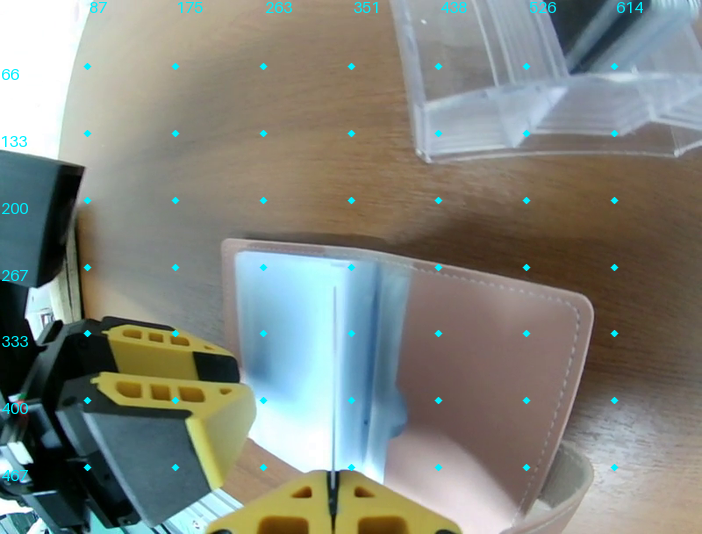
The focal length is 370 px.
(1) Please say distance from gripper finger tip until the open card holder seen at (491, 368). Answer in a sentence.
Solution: The open card holder seen at (491, 368) sits 1.8 inches from the gripper's fingertips.
